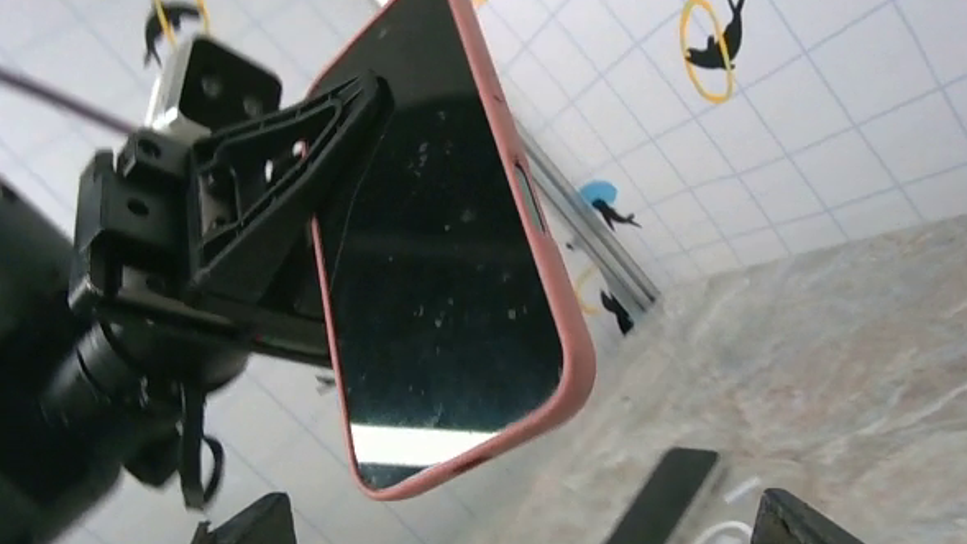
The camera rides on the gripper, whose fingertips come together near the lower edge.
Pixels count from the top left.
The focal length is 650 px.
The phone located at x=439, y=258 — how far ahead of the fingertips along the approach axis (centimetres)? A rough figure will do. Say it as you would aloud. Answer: Eight centimetres.
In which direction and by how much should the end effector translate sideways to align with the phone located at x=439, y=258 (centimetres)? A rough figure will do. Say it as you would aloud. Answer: Left by two centimetres.
